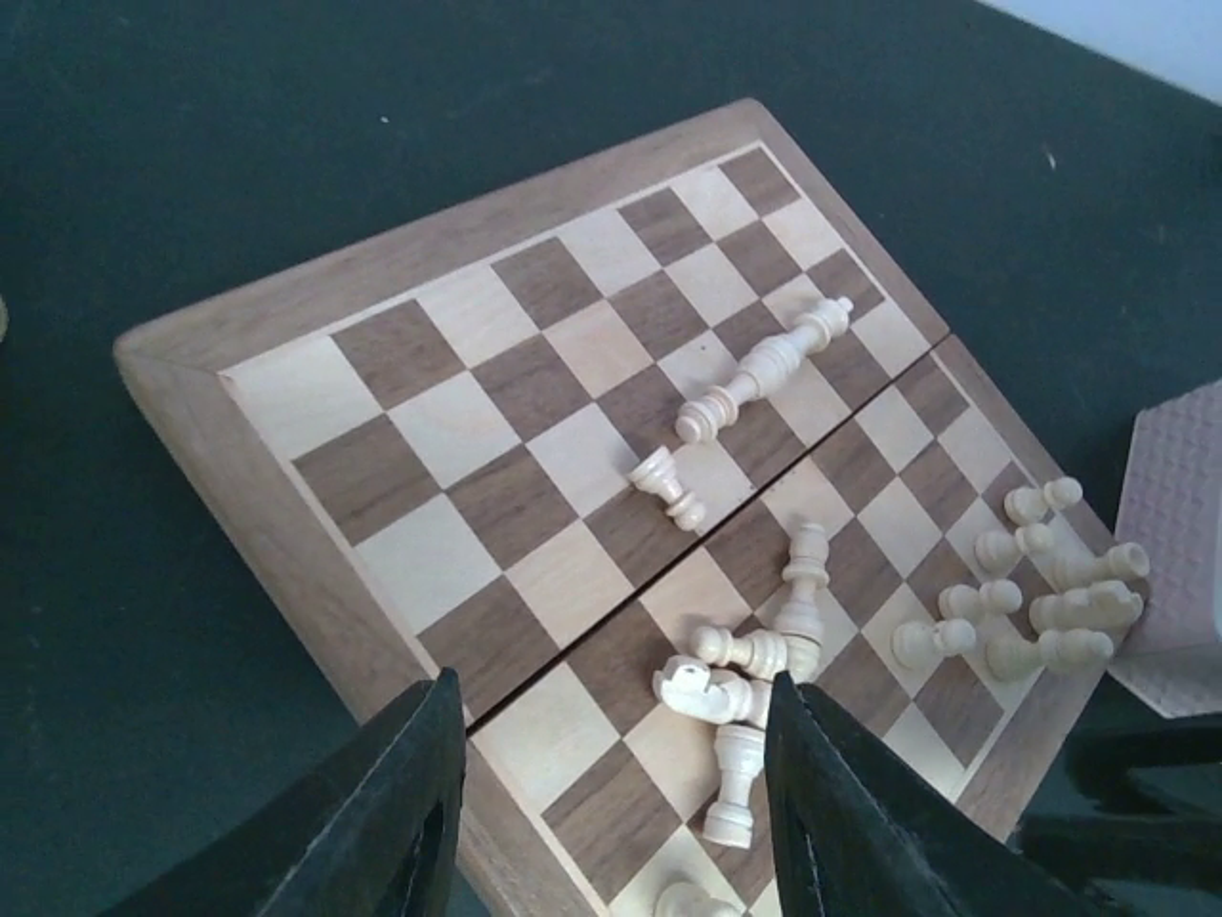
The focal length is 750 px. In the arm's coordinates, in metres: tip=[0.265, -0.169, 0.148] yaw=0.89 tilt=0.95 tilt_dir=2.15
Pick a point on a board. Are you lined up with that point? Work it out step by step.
Board: pixel (613, 774)
Going straight down, the gripper lands at: (442, 766)
Gap right in the image ≈ 0.048 m
Gap up in the image ≈ 0.000 m
Image right, in the arm's axes = (cos(yaw), sin(yaw)) = (cos(0.89), sin(0.89)) = (0.629, 0.777)
Image up, in the arm's axes = (-sin(yaw), cos(yaw)) = (-0.777, 0.629)
Move = gap right × image right + gap up × image up = 0.048 × (0.629, 0.777) + 0.000 × (-0.777, 0.629) = (0.030, 0.037) m
New position = tip + move = (0.265, -0.169) + (0.030, 0.037) = (0.295, -0.132) m
Length of the move = √(0.030² + 0.037²) = 0.048 m
Lined up (within 0.02 m)? 0.048 ≥ 0.02, so no
